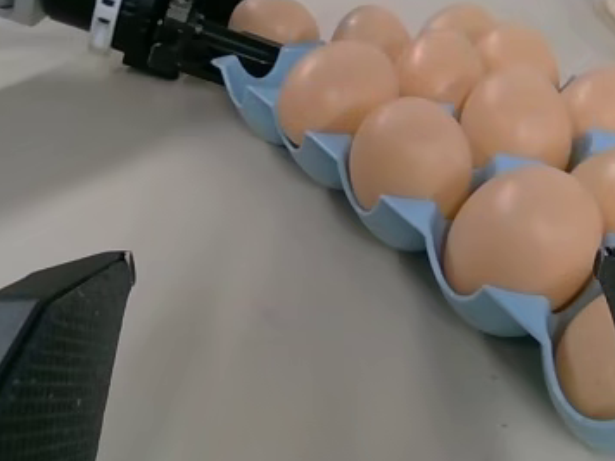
**Question:** Is the point at (320,259) nearer to the camera than the point at (14,12), or the other way round?
**Answer:** the point at (320,259)

**Question:** How far off is the point at (520,111) from whoever took this picture?
**Answer:** 25.8 centimetres

**Question:** How far from the camera would you say the point at (287,121) is?
**Answer:** 26.3 centimetres

